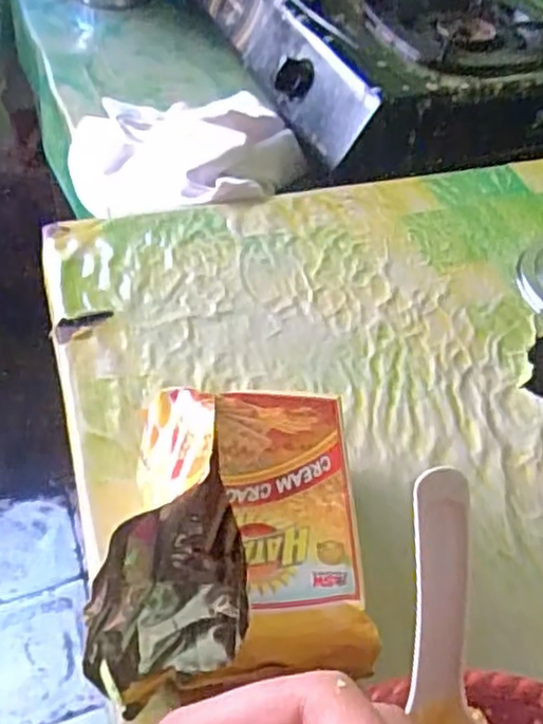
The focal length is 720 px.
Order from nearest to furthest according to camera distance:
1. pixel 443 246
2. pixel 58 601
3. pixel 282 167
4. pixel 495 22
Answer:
1. pixel 443 246
2. pixel 282 167
3. pixel 495 22
4. pixel 58 601

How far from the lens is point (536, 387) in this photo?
491 mm

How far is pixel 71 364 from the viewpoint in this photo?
0.501 m

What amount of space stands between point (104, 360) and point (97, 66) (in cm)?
63.7

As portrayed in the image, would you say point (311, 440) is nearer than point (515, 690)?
No

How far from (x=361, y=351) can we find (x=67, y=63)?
2.264 feet

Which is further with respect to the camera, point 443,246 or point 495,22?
point 495,22

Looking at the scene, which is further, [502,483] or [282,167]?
[282,167]

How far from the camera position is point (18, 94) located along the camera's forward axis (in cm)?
145.6

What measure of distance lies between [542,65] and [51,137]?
654 millimetres

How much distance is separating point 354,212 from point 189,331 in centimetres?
20.5

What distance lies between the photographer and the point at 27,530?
125.6cm

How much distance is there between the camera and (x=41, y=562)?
1221mm

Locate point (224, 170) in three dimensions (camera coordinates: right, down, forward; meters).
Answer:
(-0.041, -0.172, 0.647)

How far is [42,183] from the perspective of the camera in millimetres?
1646

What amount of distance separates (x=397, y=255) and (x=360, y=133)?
0.628 feet

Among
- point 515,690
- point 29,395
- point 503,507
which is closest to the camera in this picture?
point 515,690

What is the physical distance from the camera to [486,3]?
87.2cm

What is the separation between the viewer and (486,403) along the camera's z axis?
485mm

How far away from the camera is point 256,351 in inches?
20.21

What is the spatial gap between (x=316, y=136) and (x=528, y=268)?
291 millimetres

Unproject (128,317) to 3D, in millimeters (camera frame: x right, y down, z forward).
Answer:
(-103, -32, 527)

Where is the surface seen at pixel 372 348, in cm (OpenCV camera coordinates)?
(7.4, -1.0, 51.9)
